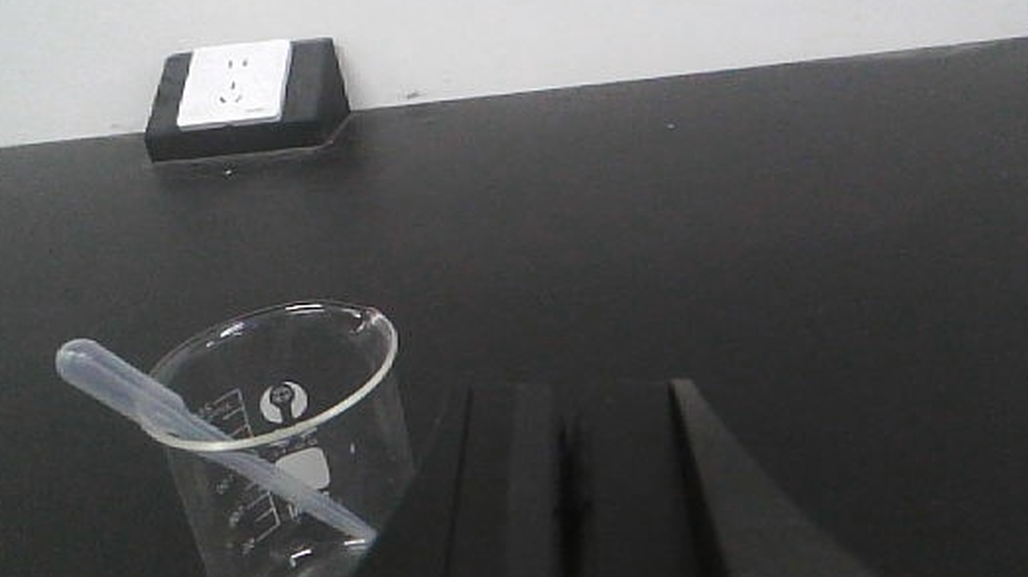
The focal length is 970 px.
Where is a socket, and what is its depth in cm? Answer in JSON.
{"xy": [241, 89], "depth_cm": 79.3}
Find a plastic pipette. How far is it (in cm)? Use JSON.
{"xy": [136, 400], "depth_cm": 26.3}
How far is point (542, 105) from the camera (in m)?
0.799
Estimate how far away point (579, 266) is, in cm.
53.3
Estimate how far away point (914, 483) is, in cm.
34.9
